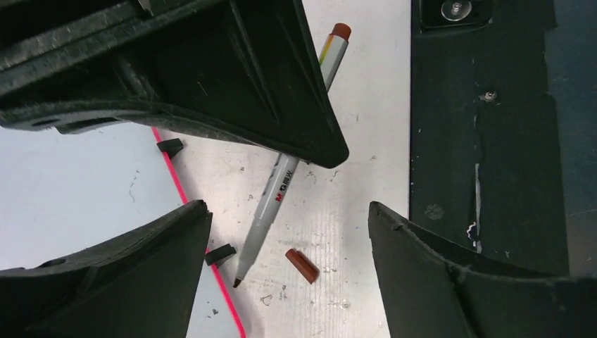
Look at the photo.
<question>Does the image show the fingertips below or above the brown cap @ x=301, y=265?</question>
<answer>above</answer>
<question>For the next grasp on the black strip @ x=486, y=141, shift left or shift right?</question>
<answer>right</answer>
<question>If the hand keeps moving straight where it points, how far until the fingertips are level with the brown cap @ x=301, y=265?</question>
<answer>approx. 48 mm</answer>
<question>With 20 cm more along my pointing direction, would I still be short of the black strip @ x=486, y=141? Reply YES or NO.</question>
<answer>NO</answer>
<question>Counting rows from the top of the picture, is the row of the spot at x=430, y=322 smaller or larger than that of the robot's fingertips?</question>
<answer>larger</answer>
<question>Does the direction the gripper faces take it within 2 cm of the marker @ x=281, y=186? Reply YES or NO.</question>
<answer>YES</answer>
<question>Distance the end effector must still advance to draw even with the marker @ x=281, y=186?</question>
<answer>approx. 6 mm</answer>
